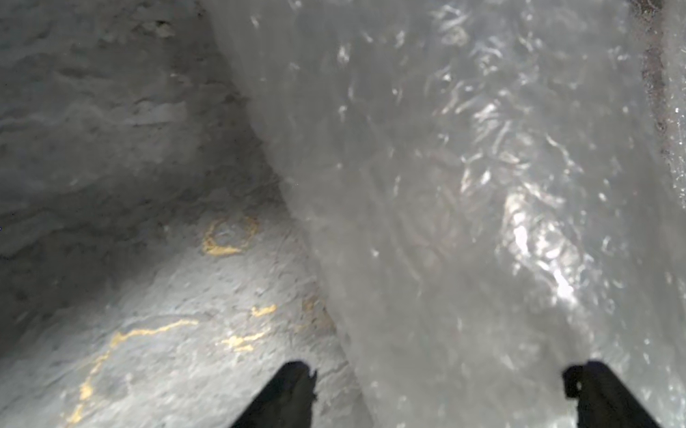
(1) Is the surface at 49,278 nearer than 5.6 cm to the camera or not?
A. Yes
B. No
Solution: B
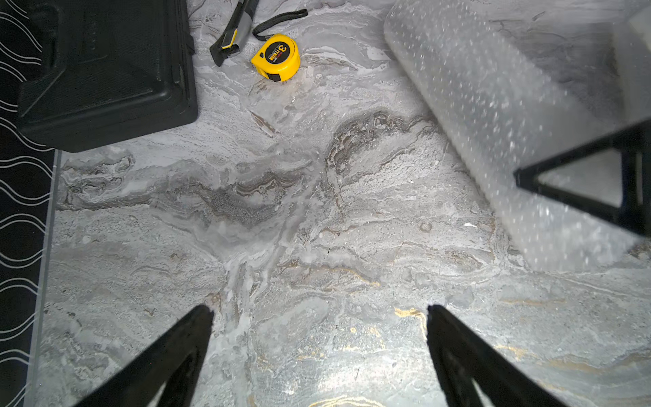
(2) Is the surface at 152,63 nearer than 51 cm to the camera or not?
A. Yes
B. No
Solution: A
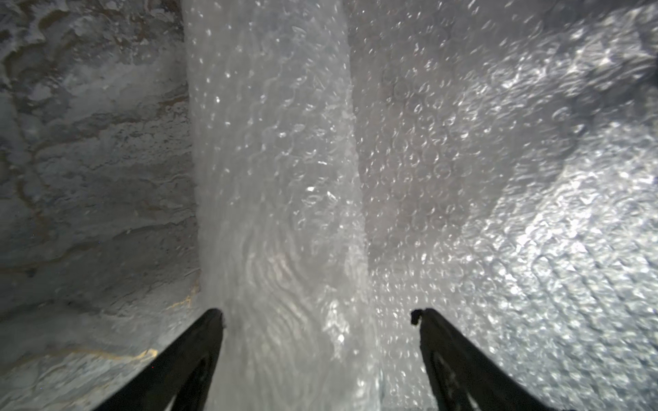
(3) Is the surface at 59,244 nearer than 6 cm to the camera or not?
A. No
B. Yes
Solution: A
